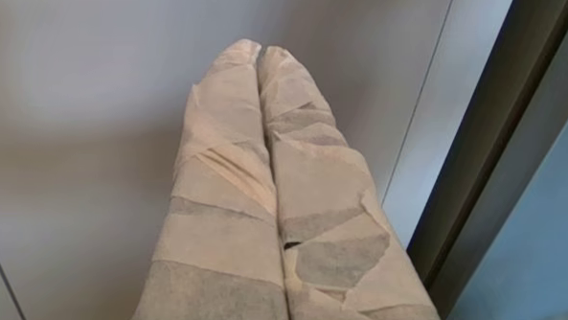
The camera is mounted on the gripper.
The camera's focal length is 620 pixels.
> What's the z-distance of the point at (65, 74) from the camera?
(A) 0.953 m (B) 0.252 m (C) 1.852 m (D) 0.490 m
D
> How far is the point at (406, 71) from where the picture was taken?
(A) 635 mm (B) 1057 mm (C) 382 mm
A
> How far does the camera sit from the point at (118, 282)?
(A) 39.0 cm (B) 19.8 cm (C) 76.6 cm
C
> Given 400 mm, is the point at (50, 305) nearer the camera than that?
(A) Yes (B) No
B
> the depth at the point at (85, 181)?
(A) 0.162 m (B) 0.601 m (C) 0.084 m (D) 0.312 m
B
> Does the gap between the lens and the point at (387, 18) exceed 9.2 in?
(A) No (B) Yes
B
